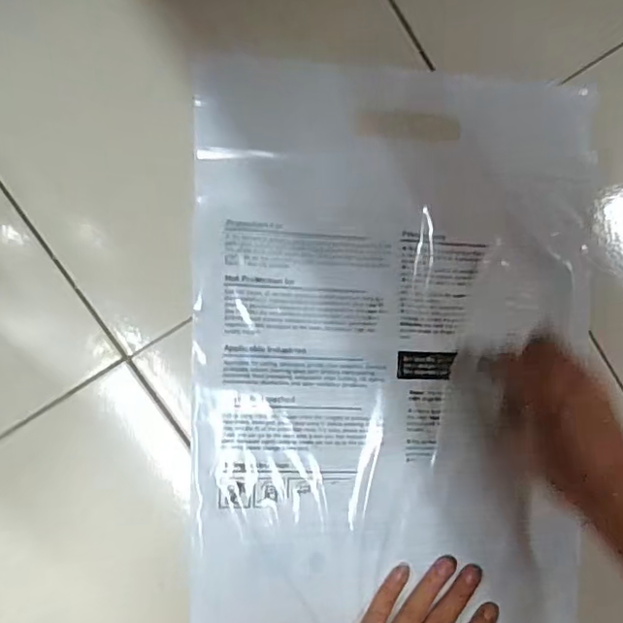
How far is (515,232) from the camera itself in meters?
0.46

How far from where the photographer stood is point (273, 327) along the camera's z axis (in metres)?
0.45

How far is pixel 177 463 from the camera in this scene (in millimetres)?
445

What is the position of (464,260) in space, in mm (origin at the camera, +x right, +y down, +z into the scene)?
(116, -38, 454)

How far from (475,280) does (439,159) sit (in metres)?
0.10

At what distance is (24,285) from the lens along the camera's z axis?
0.45 m

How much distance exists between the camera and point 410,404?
0.44m

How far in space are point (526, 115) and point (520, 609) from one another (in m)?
0.38

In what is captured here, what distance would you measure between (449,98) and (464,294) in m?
0.15

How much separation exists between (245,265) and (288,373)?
0.274 feet

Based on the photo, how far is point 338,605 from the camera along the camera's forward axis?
0.43m

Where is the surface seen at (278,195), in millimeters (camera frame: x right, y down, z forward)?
(-22, -83, 466)

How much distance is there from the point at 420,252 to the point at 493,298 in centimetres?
6.6

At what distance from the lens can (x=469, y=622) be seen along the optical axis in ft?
1.37

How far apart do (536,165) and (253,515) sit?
34.1 centimetres

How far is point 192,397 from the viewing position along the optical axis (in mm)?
445

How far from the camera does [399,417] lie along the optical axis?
44.3 cm

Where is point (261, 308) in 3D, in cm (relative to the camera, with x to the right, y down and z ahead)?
(-3.5, -0.1, 45.2)
